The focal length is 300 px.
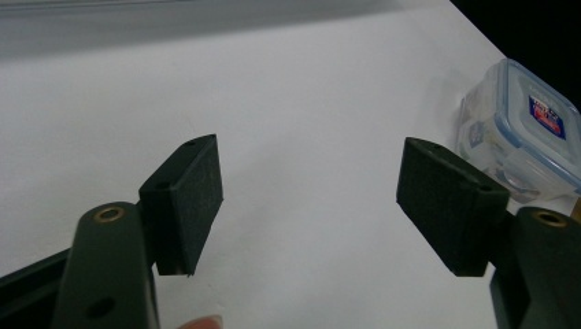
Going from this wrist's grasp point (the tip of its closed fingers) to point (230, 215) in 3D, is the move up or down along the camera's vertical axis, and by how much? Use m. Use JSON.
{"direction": "down", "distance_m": 0.031}

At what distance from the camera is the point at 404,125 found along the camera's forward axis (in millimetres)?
253

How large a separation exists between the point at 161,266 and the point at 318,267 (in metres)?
0.100

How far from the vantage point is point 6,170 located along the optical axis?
0.127 m

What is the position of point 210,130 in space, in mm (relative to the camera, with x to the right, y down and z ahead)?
(-48, -20, 176)

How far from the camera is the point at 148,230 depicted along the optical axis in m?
0.073

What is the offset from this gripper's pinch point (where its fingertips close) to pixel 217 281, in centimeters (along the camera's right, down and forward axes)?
(-3.9, 5.9, 2.9)

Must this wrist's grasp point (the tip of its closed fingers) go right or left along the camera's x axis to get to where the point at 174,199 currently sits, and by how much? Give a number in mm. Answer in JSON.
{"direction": "left", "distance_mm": 32}

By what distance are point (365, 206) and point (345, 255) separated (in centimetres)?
3.8

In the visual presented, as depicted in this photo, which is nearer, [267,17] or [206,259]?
[206,259]

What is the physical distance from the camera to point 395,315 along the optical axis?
0.163 metres

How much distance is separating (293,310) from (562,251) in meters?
0.113

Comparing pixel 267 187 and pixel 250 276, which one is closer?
pixel 250 276

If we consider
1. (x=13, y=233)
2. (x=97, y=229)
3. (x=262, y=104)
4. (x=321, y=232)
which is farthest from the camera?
(x=262, y=104)

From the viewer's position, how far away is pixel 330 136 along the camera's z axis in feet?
0.699

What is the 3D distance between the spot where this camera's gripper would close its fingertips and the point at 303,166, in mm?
83

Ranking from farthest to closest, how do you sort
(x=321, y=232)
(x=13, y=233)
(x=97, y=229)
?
(x=321, y=232) → (x=13, y=233) → (x=97, y=229)

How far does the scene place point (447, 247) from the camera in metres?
0.083

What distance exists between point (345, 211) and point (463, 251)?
10.7 cm

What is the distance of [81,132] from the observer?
14.7 cm

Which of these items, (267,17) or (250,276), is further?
(267,17)

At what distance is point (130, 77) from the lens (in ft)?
0.568

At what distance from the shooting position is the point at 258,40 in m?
0.234

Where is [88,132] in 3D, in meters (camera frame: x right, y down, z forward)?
(-0.101, -0.016, 0.148)

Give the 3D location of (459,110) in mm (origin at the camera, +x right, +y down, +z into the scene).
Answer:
(170, -55, 298)

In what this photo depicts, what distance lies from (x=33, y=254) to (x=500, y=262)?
0.521 ft

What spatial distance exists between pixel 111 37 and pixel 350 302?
208mm
